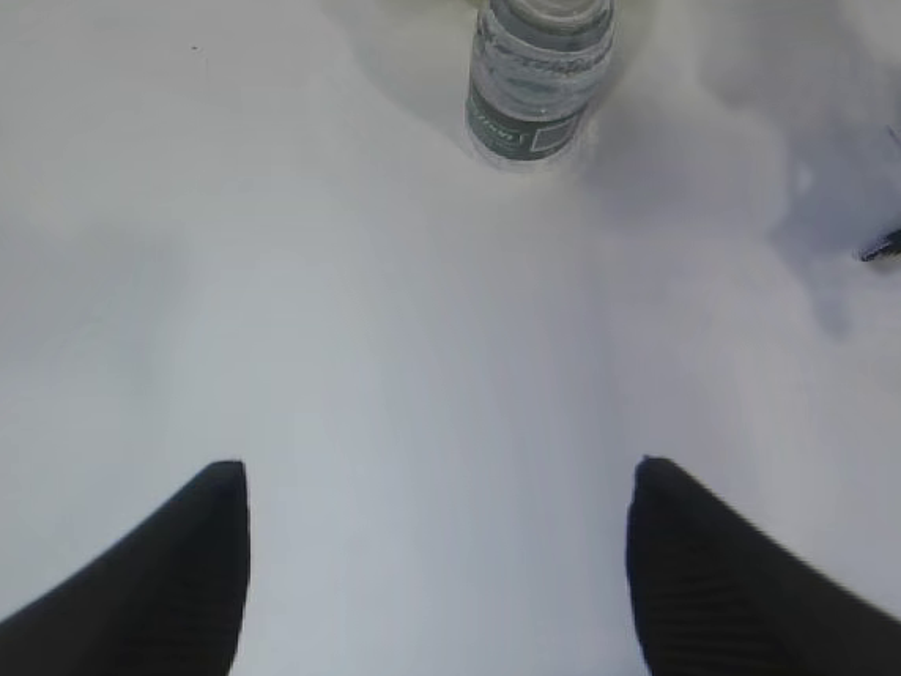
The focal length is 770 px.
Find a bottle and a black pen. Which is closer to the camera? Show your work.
Bottle: at (545, 18), depth ≈ 28.9 cm
Black pen: at (886, 249), depth ≈ 41.4 cm
Depths: 28.9 < 41.4
Closer: bottle
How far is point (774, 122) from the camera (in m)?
0.43
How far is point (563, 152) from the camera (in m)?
0.42
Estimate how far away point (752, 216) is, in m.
0.42
